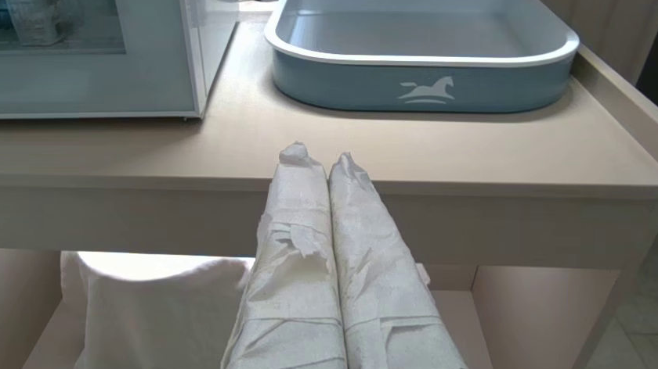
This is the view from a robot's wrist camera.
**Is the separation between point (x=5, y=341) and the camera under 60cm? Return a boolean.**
false

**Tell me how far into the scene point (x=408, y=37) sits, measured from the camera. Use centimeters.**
roughly 76.1cm

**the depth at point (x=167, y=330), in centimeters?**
roughly 72.5cm

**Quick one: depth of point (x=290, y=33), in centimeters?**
roughly 73.1cm

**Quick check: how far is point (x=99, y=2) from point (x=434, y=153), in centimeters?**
roughly 34.0cm

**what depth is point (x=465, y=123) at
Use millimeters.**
roughly 546mm

